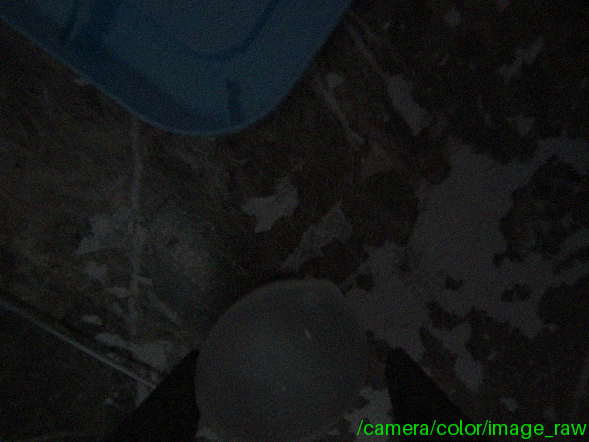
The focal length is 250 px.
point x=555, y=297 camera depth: 12.0 cm
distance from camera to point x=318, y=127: 10.0 cm
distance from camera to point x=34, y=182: 9.7 cm
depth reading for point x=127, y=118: 9.5 cm
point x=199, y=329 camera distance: 11.1 cm
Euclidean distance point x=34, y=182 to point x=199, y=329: 8.5 cm
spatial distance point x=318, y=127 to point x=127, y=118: 7.4 cm
